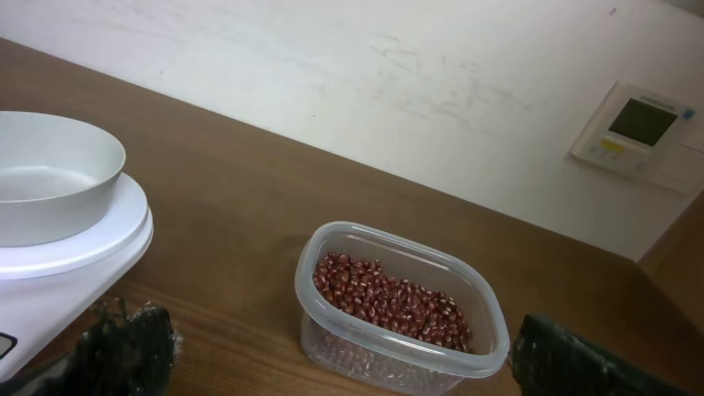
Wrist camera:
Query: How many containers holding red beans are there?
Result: Just one
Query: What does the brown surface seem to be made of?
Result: It seems to be made of wood or a wood-look material.
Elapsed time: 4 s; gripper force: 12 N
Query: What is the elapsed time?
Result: 4 s
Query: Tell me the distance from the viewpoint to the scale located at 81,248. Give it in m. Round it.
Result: About 0.25 metres
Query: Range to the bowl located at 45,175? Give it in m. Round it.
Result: About 0.29 metres
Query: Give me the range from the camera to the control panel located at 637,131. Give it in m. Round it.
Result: About 0.55 metres
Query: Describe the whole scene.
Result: A clear tub of dark red beans sits on a brown surface, with a pale round dish on a white device to the left. Behind them is a scuffed white wall with a small screen mounted on it. Dark gripper fingers show at the bottom edge.
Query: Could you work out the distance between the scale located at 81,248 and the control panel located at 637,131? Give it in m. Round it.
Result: About 0.71 metres
